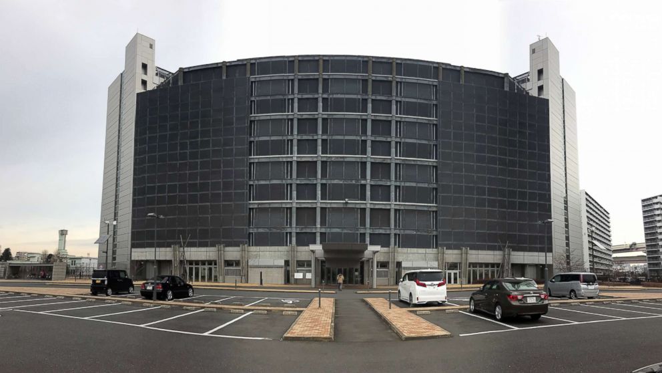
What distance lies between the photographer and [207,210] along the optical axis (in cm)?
6800

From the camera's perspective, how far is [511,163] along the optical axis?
72500mm

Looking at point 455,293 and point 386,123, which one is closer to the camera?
point 455,293

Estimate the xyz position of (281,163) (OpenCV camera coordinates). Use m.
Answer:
(-7.04, -3.26, 65.94)

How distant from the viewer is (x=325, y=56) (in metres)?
66.9

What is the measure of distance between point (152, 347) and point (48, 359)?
243 centimetres

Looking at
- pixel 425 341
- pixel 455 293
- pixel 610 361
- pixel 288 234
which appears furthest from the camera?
pixel 288 234

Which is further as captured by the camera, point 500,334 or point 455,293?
point 455,293

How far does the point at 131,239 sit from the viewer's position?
7388 cm

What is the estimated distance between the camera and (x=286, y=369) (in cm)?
1009

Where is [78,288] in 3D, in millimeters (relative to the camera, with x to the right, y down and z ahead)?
(-23667, 9535, 43656)

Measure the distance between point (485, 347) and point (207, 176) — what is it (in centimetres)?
6041

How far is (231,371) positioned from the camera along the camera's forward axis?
9.85 meters

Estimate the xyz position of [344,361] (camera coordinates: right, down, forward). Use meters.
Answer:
(0.31, 4.13, 10.99)

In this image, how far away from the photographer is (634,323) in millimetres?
17859

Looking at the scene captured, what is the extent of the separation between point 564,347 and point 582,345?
0.64 metres

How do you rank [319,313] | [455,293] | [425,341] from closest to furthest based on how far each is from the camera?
1. [425,341]
2. [319,313]
3. [455,293]

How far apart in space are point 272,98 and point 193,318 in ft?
167

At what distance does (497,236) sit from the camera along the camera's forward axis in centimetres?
7000

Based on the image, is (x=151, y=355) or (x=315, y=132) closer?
(x=151, y=355)

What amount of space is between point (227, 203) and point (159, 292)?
128 ft

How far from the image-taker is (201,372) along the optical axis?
9.71 m

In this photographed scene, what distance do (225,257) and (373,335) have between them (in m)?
53.6
